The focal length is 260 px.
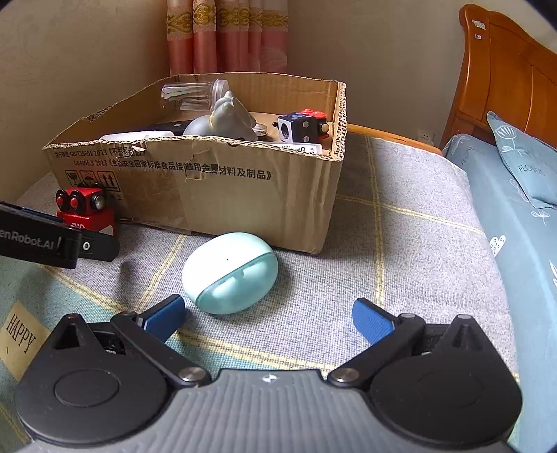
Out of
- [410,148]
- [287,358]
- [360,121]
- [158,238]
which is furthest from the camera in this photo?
[360,121]

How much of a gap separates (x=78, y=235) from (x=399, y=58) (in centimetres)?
121.7

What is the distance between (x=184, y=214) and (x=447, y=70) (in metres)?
1.232

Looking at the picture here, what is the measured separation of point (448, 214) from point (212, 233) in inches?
9.15

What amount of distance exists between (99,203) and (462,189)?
38.9 centimetres

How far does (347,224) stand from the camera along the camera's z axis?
0.678 feet

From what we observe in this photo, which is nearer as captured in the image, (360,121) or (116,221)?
(116,221)

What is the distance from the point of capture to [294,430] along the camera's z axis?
0.132ft

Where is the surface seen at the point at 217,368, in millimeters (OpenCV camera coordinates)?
(-28, 70, 127)

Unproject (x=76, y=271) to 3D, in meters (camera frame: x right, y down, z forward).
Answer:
(-0.154, 0.026, 0.165)

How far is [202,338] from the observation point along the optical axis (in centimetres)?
13.9

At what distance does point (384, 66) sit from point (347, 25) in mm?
237

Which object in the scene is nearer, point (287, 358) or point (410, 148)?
point (287, 358)

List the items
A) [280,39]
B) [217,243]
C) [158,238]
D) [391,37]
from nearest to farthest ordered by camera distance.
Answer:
[217,243] < [158,238] < [280,39] < [391,37]

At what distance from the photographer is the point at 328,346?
0.137 m

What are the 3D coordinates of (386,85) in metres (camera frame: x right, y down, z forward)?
(0.515, -0.670, 0.904)

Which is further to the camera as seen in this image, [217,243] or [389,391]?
[217,243]

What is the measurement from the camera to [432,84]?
0.819 m

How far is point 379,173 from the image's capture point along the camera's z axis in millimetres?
265

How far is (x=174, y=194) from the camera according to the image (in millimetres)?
164

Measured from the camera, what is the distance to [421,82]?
835 millimetres

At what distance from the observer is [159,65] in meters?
0.469

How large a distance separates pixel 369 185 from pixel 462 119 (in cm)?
91.7
